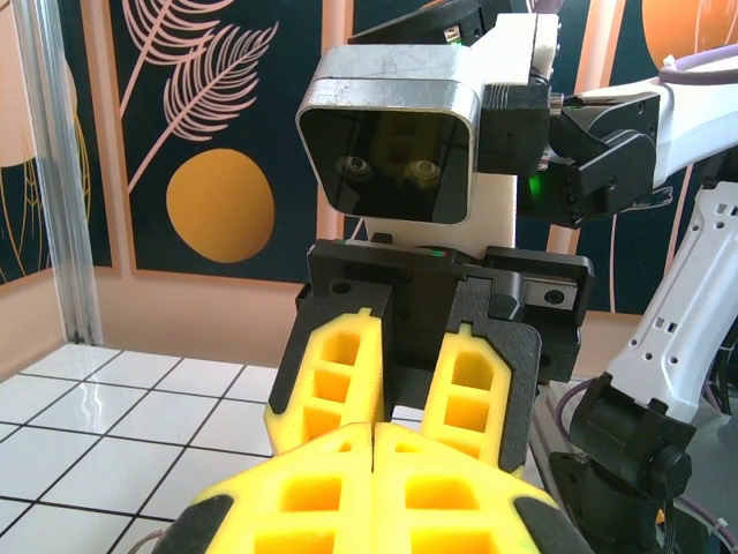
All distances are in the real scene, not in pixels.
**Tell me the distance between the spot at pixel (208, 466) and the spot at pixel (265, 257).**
Approximately 13.5 inches

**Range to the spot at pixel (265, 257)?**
Approximately 29.0 inches

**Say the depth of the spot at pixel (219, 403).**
Approximately 23.6 inches

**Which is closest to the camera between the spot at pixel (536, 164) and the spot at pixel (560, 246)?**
The spot at pixel (536, 164)

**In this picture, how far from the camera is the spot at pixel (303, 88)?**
Approximately 25.7 inches

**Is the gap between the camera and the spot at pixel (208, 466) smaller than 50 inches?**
Yep

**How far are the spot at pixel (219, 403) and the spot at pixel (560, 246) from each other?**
Approximately 21.0 inches

